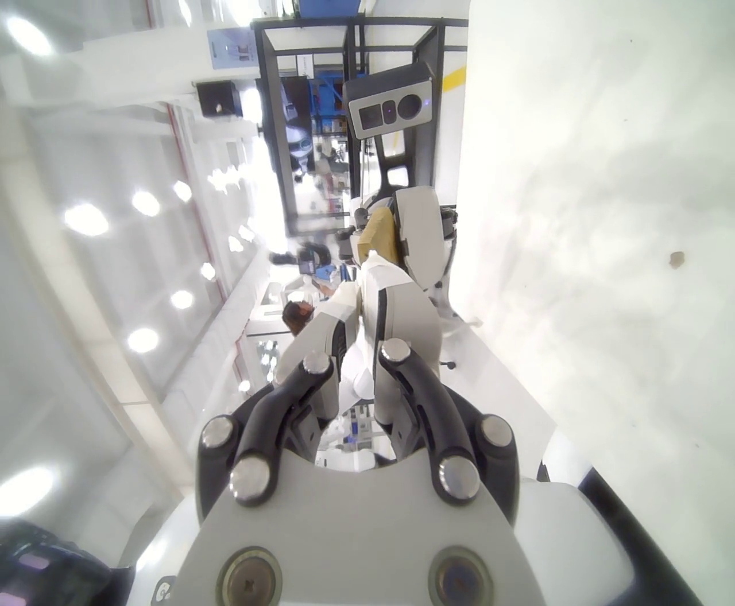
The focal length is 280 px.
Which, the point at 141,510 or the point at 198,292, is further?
the point at 198,292

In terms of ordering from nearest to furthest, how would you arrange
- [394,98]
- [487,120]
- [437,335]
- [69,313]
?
1. [437,335]
2. [394,98]
3. [487,120]
4. [69,313]

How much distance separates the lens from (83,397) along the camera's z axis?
2.964 metres

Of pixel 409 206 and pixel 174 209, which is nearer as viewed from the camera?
pixel 409 206

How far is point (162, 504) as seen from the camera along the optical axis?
367.8cm

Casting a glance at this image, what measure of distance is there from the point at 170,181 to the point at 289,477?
18.045 ft

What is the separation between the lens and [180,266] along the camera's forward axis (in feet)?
14.458

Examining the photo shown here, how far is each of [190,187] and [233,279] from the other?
1820mm

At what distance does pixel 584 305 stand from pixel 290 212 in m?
1.360

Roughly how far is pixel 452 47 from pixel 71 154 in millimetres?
4098

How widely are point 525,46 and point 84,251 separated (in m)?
4.354

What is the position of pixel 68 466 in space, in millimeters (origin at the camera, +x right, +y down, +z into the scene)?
(-3173, 1899, 2674)

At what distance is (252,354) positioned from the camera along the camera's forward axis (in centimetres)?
561.1

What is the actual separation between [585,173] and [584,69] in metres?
0.105

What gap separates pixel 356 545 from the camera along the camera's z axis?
0.049 meters

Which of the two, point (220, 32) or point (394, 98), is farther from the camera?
point (220, 32)

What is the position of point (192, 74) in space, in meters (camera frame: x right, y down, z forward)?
(-2.041, -2.633, 3.150)

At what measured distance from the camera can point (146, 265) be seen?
3.819 metres

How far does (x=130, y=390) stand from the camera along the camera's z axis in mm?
3303

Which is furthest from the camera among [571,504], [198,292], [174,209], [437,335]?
[198,292]

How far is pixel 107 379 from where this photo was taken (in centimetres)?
319.4

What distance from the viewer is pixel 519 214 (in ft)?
1.295

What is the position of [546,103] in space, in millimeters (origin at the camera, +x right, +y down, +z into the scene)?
(226, -231, 318)
